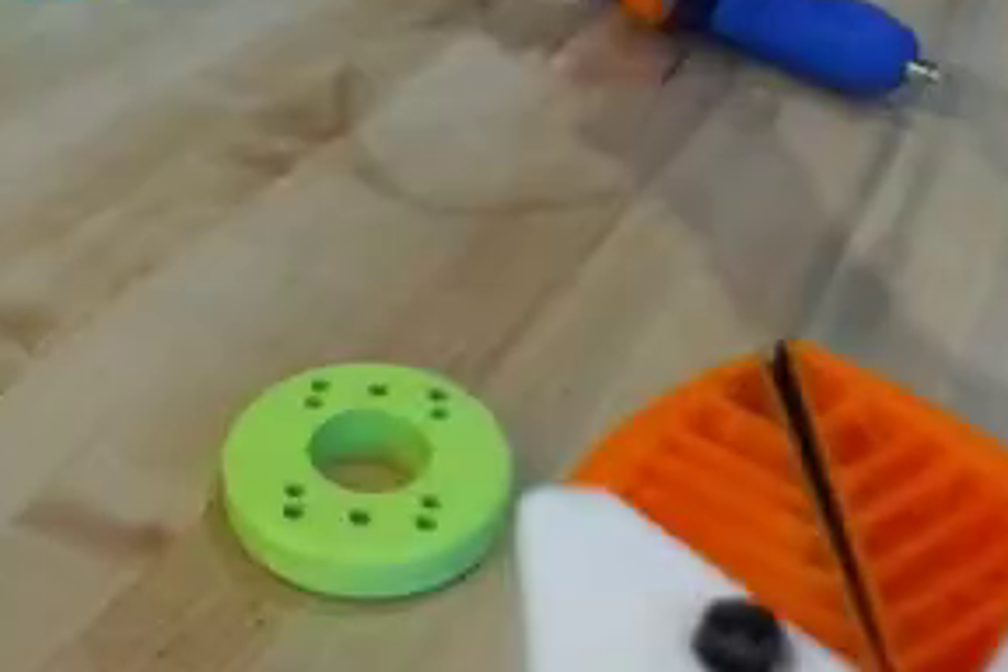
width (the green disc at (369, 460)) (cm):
8.5
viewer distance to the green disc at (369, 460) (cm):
40.7
